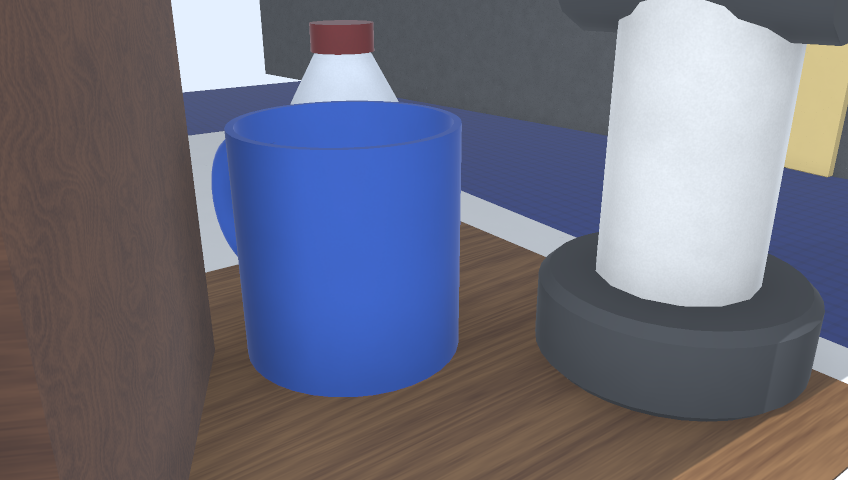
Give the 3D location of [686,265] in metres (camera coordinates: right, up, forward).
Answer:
(0.090, -0.009, 0.243)

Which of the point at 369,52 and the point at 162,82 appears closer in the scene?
the point at 162,82

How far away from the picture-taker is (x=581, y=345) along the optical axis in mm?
252

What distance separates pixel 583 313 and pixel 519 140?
3.14 metres

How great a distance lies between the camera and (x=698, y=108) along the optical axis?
22.4 cm

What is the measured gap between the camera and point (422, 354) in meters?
0.26

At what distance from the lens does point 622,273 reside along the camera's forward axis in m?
0.26

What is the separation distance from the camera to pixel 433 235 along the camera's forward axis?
251 millimetres

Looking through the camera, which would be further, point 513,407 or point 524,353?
point 524,353

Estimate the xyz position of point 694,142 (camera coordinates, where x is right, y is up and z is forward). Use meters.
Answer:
(0.087, 0.031, 0.228)

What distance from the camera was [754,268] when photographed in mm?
248

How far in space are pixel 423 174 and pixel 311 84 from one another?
0.11 metres

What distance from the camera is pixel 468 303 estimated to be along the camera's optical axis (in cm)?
32.9

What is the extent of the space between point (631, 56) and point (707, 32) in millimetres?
26

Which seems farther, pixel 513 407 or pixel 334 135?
pixel 334 135

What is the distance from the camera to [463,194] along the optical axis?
0.49 metres

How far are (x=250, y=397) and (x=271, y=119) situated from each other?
0.365ft
